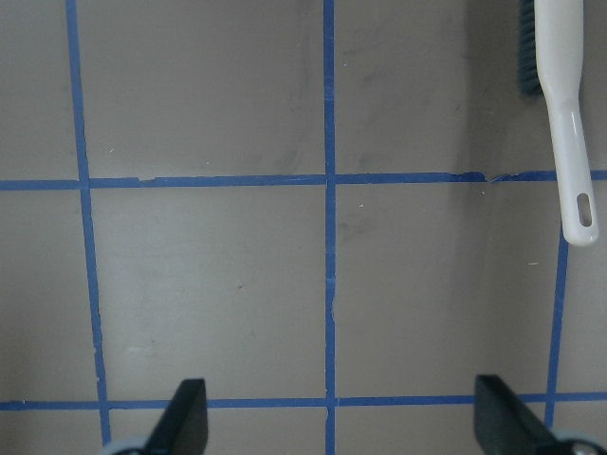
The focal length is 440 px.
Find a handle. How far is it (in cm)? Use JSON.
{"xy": [579, 209], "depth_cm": 36.2}
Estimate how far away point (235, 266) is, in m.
0.452
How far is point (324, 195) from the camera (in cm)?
44.0
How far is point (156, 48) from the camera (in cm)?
41.7
